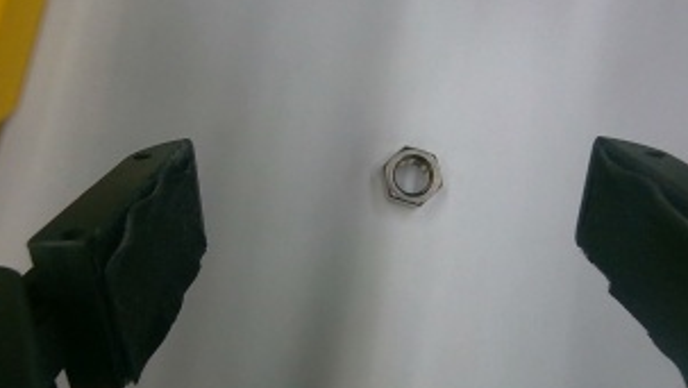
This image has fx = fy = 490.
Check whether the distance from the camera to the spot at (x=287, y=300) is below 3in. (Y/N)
N
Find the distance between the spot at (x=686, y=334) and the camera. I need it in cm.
7.4cm
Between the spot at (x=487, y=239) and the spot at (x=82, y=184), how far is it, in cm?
16.0cm
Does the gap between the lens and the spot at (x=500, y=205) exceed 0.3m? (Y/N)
N
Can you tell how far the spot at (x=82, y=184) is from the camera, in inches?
7.7in
